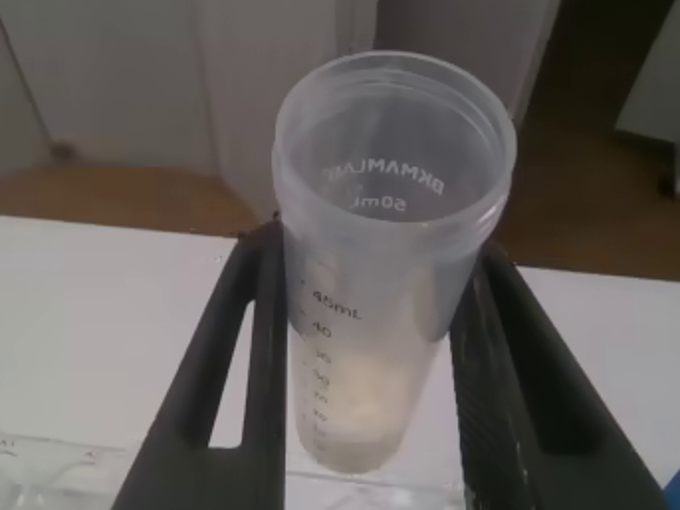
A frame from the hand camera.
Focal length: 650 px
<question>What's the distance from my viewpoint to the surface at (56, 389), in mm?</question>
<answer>Approximately 343 mm.</answer>
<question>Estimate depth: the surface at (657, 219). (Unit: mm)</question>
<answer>I'd say 1375 mm.</answer>
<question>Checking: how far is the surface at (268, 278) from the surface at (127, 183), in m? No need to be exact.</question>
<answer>~1.41 m</answer>
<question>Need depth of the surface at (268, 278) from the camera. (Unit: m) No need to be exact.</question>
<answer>0.11 m from the camera.</answer>
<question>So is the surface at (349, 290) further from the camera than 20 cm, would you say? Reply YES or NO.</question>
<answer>NO</answer>
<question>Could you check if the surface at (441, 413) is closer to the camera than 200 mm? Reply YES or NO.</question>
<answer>NO</answer>
